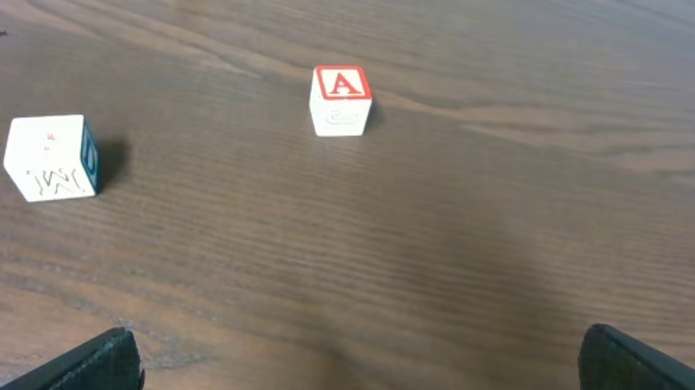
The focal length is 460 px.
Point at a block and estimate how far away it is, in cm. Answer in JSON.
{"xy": [51, 162], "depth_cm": 20.2}
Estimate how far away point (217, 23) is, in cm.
32.4
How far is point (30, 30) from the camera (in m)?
0.286
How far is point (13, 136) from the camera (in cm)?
20.5
